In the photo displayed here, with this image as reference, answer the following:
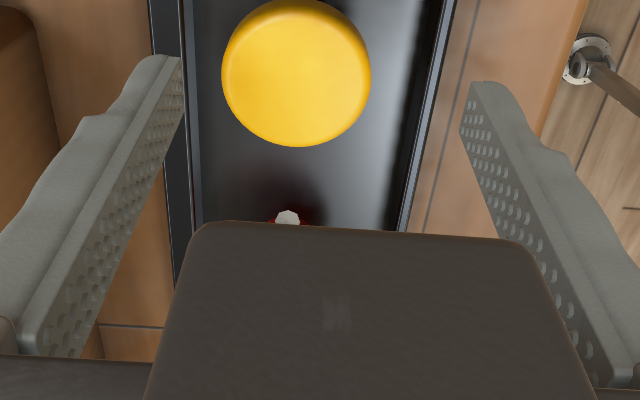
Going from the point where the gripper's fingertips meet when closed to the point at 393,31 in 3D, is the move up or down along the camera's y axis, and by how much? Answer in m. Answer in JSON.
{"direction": "up", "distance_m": 0.037}

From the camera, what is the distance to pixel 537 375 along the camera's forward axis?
0.130 feet

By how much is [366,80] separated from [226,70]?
4.9cm

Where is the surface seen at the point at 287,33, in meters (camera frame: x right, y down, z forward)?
(-0.011, -0.056, 0.192)

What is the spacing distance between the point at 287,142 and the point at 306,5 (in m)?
0.05

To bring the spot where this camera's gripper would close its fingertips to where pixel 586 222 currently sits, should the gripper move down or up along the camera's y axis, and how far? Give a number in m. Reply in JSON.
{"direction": "down", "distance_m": 0.035}

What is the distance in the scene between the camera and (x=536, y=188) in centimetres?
11.9

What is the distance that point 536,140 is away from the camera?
136 mm

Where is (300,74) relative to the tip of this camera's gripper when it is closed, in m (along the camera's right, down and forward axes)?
(-0.008, -0.014, 0.035)

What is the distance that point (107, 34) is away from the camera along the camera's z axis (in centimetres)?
25.5

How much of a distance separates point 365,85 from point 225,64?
1.96 inches

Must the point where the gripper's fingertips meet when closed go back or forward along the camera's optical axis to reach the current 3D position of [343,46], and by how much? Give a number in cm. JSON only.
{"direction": "forward", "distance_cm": 2.9}

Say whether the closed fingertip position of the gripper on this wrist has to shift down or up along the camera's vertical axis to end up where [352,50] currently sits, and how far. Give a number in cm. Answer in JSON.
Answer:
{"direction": "up", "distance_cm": 2.1}

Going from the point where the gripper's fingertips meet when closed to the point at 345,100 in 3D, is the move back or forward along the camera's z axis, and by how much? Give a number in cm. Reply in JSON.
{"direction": "forward", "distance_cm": 4.1}

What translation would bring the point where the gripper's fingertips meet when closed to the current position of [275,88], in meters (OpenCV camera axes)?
(-0.017, -0.009, 0.038)

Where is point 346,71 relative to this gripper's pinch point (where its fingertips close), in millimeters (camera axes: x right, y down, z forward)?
(8, -15, 34)

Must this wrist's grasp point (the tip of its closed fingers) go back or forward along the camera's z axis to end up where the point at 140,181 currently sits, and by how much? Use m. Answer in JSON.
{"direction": "back", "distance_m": 0.040}

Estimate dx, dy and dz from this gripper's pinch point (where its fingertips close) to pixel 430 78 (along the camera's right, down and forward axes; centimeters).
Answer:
(4.1, -1.6, 5.3)

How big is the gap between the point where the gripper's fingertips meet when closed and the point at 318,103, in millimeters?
42

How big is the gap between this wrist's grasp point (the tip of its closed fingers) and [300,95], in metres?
0.04
